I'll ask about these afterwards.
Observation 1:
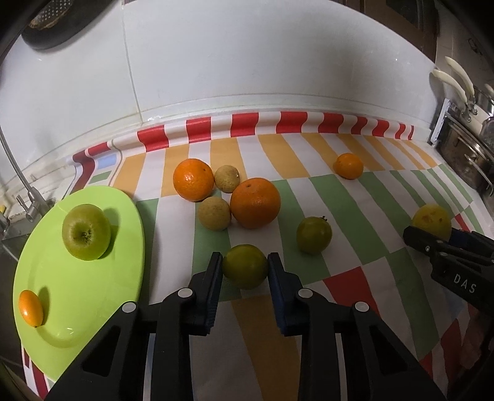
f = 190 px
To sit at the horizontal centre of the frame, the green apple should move right.
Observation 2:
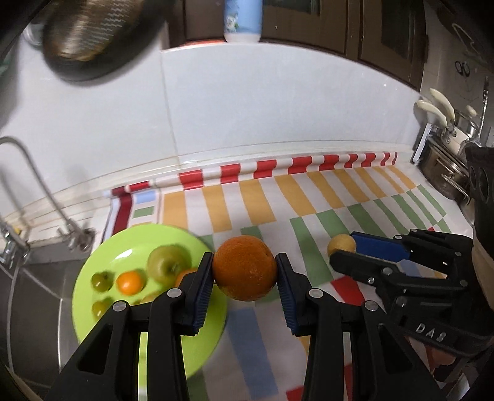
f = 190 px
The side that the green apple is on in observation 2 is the left.
